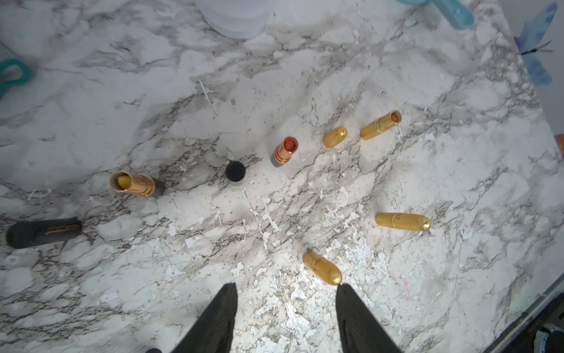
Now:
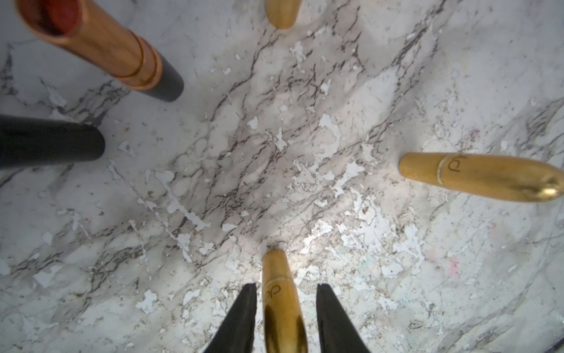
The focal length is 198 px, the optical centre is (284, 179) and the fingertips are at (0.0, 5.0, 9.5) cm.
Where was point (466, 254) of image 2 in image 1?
[411, 277]
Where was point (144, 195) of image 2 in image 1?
[254, 207]
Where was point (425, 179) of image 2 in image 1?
[387, 225]
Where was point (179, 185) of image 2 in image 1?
[271, 206]
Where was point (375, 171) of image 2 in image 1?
[364, 218]
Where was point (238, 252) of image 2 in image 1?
[292, 249]
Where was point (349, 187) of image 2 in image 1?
[351, 224]
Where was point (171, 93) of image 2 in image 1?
[278, 164]
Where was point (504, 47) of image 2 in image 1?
[421, 173]
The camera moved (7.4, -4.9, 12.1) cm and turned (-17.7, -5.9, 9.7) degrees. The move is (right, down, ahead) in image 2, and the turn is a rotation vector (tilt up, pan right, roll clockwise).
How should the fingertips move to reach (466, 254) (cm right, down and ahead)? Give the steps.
In image 1: (411, 277)
Lens distortion: small, but non-square pixels can throw off triangulation
Depth ~ 16.2 cm
Right of the camera ~ 14.9 cm
Down from the camera ~ 5.7 cm
From the fingertips = (right, down, depth) - fingertips = (14.9, 5.7, 16.2) - (0.0, 5.0, 9.5) = (14.9, 0.7, 6.7) cm
Between the fingers? no
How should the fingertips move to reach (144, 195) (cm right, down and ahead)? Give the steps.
In image 1: (254, 207)
Lens distortion: small
With the camera's turn undone = (254, 207) rotated by (17.7, 5.9, -9.7) degrees = (275, 149)
Parallax in x = 275 - 144 = 131 px
Pixels from centre = 275 - 284 = -9 px
Depth = (focal length * move right - pixels from centre * move ahead) / parallax = (198 * 7.4 - (-9) * 12.1) / 131 = (1465.2 - (-108.9)) / 131 = 1574.1 / 131 = 12.0 cm
Right of the camera = (x - centre x) * depth / focal length = (144 - 284) * 12.0 / 198 = -8.5 cm
Down from the camera = (y - centre y) * depth / focal length = (195 - 179) * 12.0 / 198 = 1.0 cm
From the fingertips = (right, down, depth) - fingertips = (-8.5, 1.0, 12.0) - (0.0, 5.0, 9.5) = (-8.5, -4.0, 2.5) cm
Between the fingers? no
